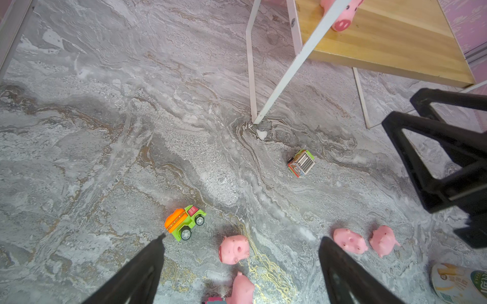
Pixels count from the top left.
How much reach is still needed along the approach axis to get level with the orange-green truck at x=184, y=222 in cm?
The orange-green truck at x=184, y=222: 9.8 cm.

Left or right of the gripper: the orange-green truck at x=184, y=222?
Confirmed: left.

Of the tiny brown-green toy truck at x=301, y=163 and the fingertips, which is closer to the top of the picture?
The tiny brown-green toy truck at x=301, y=163 is nearer the top of the picture than the fingertips.

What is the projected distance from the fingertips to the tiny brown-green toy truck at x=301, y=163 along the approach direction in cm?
18.0 cm or so.

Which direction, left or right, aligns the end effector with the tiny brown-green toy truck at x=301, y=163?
Should be right.

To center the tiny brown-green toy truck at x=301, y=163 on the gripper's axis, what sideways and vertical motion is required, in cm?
The gripper should go 9.9 cm right and 5.9 cm down.

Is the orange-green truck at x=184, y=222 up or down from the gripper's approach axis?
In the gripper's own frame, pointing straight at the orange-green truck at x=184, y=222 requires the gripper to move down.

